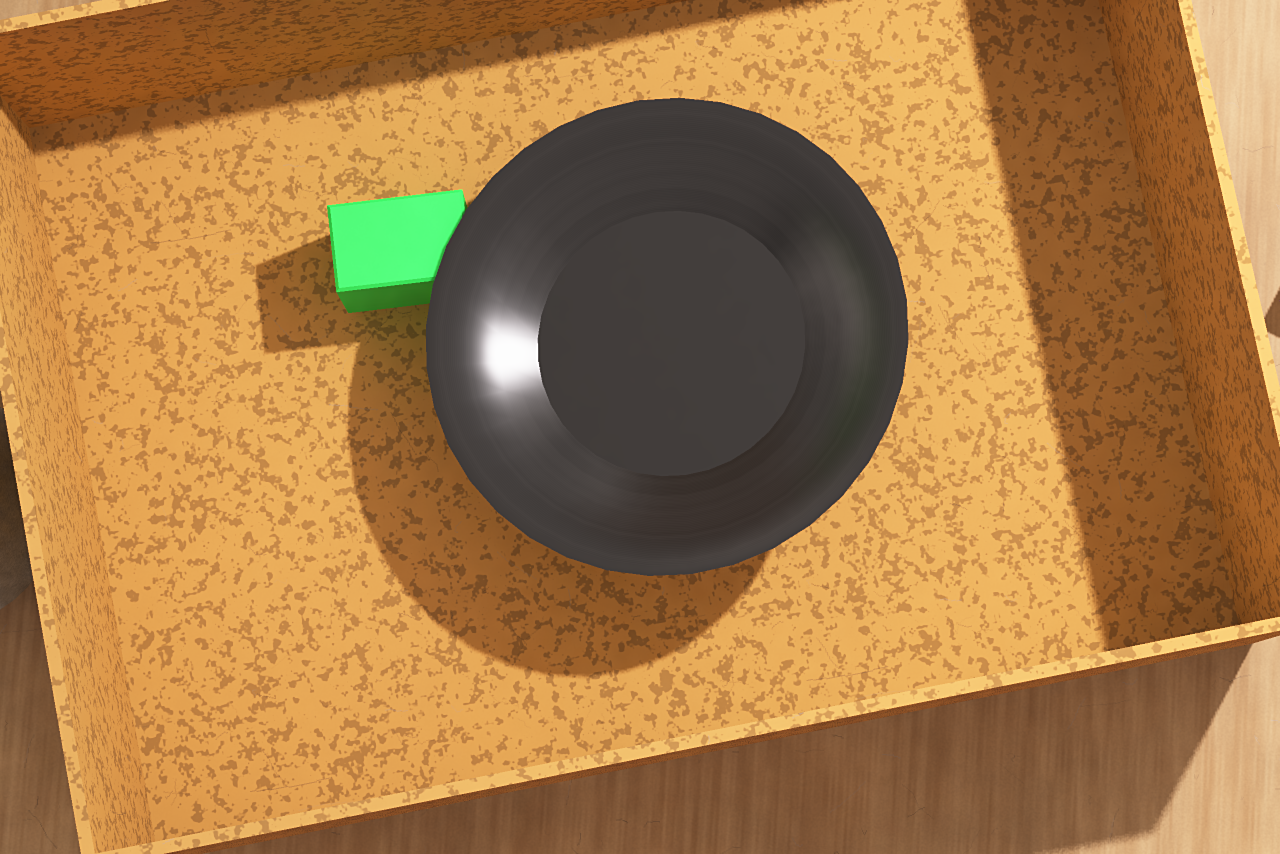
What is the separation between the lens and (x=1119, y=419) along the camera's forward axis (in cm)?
103.9

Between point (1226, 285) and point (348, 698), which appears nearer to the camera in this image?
point (1226, 285)

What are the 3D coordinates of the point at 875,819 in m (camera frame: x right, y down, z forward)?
(0.079, 0.132, 1.024)

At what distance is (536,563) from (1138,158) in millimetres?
248

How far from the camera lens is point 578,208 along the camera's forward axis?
1.005 meters

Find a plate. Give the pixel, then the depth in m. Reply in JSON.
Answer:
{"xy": [667, 336], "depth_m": 0.998}

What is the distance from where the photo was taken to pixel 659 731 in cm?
102.5

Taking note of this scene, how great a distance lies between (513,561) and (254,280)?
5.18 inches

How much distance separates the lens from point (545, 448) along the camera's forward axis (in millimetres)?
992

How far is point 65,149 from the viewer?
41.37 inches

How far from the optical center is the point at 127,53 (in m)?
0.986

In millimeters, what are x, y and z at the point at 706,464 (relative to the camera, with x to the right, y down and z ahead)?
(22, 12, 988)

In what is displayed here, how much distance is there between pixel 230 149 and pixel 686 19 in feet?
0.538

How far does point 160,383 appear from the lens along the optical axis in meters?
1.040

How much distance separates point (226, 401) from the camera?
1.039m

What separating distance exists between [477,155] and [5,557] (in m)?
0.213

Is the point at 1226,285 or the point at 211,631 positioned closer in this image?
the point at 1226,285

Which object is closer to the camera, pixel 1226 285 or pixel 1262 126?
pixel 1226 285
